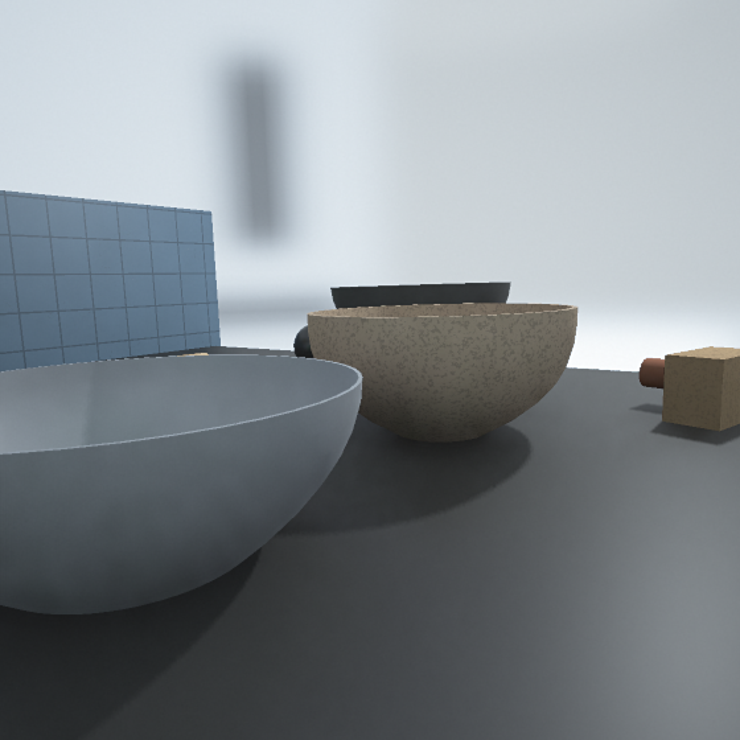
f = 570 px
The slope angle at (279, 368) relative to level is 83°.
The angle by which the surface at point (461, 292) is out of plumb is 10°.
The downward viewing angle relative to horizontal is 8°.
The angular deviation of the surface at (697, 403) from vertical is 0°.
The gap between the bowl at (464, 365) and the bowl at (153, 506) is 4.1 cm.
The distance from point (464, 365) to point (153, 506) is 19.6 cm.
